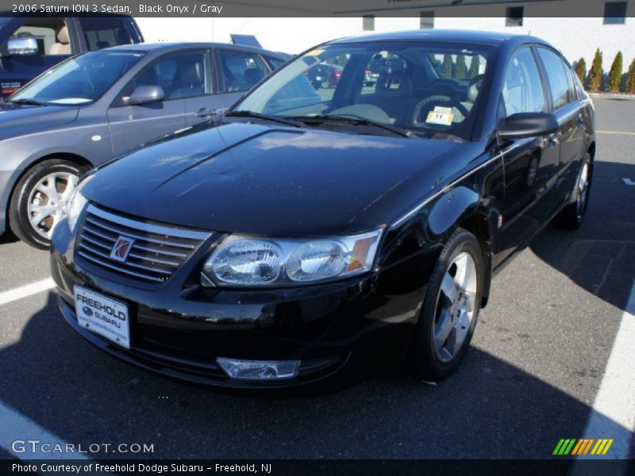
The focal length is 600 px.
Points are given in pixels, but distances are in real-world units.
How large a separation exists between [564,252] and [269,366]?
11.1 ft

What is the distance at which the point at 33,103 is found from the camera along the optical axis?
5176 mm

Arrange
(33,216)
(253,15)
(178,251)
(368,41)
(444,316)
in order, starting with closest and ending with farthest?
(178,251) < (444,316) < (368,41) < (33,216) < (253,15)

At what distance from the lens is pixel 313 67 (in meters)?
4.06

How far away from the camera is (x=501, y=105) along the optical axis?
3287 mm

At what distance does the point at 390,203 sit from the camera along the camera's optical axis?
2410mm

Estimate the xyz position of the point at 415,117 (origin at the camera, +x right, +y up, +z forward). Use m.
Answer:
(0.54, 0.66, 3.30)

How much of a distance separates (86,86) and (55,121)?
69 centimetres

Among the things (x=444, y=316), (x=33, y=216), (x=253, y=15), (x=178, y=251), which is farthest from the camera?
(x=253, y=15)

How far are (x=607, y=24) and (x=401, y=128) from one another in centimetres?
2561

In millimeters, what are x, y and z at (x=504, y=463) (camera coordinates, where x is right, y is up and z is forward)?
(736, -889, 2350)

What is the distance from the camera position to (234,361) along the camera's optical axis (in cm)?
227

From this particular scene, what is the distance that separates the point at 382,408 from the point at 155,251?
1224mm

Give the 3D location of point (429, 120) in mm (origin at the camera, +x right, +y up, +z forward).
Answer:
(605, 635, 3238)

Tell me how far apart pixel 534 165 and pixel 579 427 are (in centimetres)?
163

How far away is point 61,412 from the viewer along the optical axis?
2.63m

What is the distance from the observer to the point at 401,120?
3.30 metres

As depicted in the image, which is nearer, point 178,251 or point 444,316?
point 178,251

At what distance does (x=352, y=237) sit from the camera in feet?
7.43

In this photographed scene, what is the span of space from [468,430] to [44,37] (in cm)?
739

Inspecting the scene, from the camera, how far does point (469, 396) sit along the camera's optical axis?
2793 millimetres

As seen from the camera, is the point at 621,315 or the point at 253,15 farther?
the point at 253,15

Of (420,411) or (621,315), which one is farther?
(621,315)
